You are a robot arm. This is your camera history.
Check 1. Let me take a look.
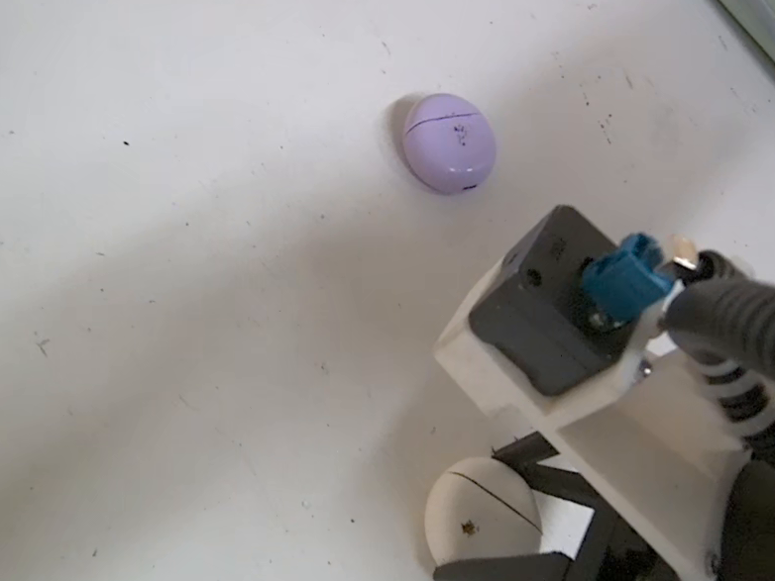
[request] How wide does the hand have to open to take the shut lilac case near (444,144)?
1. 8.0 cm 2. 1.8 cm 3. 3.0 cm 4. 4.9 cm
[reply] 4.
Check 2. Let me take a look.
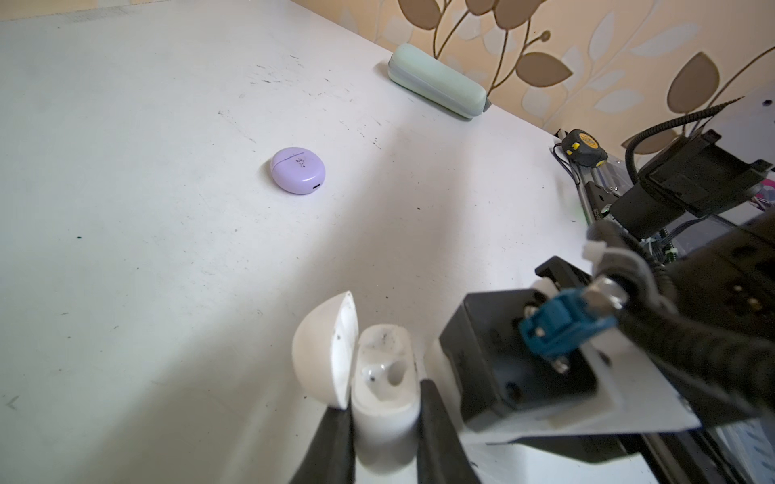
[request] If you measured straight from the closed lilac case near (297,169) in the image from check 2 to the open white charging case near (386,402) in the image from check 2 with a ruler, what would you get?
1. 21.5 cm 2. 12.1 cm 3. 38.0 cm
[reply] 1.
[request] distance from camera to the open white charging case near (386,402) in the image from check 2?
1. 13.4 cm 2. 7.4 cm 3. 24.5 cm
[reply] 2.
